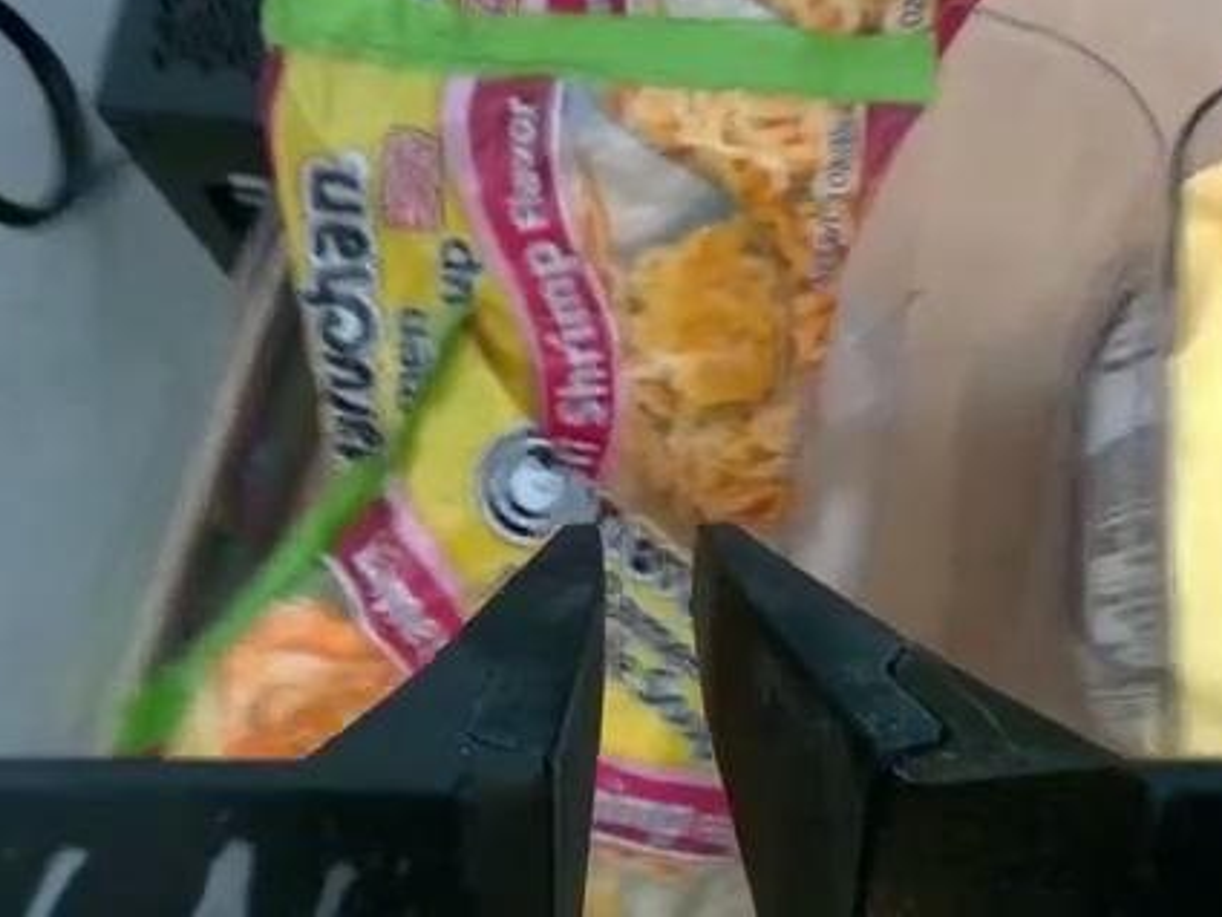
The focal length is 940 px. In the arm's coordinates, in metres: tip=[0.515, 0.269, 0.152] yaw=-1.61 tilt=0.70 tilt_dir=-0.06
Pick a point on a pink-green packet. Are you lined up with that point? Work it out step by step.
Pink-green packet: at (644, 557)
Where the gripper would land, going straight down: (626, 645)
Offset right in the image ≈ 0.003 m
Offset up in the image ≈ 0.016 m
Image right, in the arm's axes = (cos(yaw), sin(yaw)) = (cos(-1.61), sin(-1.61)) = (-0.039, -0.999)
Image up, in the arm's axes = (-sin(yaw), cos(yaw)) = (0.999, -0.039)
Move = offset right · image right + offset up · image up = 0.003 · (-0.039, -0.999) + 0.016 · (0.999, -0.039) = (0.016, -0.004) m
Goal = tip + move = (0.515, 0.269) + (0.016, -0.004) = (0.531, 0.265) m
Length of the move = √(0.016² + (-0.004)²) = 0.016 m
Lined up (within 0.02 m)? 0.016 < 0.02, so yes
